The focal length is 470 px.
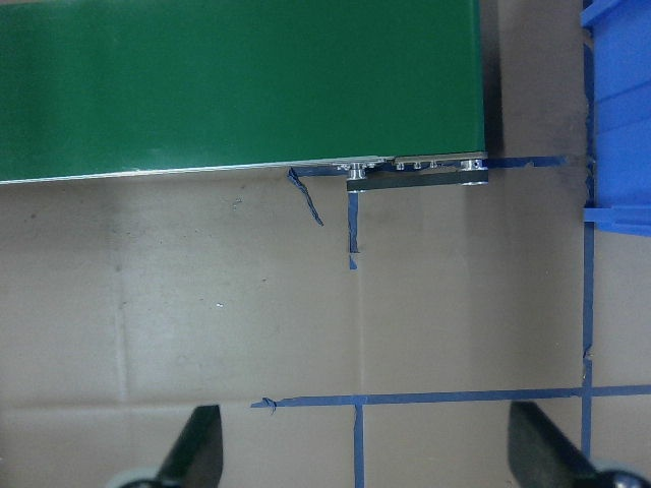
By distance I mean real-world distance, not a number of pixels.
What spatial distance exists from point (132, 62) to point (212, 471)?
37.4 cm

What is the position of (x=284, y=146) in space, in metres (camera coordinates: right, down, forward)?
(-0.037, -0.084, 0.407)

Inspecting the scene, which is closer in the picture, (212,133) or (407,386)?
(212,133)

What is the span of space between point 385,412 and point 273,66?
0.357 metres

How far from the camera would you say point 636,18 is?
1.266ft

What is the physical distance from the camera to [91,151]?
409mm

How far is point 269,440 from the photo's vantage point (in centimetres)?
50.1

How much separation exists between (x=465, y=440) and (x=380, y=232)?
238 mm

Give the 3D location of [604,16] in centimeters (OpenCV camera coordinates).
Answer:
(25.3, -20.8, 42.9)

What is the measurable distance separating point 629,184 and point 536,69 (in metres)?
0.144

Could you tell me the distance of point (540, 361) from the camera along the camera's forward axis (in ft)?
1.605

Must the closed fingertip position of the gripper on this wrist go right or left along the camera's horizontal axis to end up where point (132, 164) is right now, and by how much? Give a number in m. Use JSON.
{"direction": "left", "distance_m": 0.180}

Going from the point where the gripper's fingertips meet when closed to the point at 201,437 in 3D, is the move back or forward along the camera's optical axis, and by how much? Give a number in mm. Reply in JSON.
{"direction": "back", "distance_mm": 36}

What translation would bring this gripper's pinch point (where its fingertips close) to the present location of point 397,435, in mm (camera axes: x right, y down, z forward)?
(61, 144, 338)

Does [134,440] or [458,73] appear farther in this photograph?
[134,440]

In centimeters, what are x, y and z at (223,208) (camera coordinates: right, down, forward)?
(-10.6, -3.6, 48.3)

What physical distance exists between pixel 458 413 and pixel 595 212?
0.243 meters

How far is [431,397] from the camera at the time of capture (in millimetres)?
493

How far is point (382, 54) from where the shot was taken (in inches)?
15.78

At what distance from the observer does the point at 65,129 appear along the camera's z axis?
409 millimetres

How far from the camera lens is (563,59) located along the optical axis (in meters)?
0.465

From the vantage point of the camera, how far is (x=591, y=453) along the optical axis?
49.6 cm

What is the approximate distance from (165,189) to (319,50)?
209 millimetres

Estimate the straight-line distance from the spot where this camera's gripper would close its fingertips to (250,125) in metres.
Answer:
0.304

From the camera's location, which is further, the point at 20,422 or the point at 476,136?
the point at 20,422
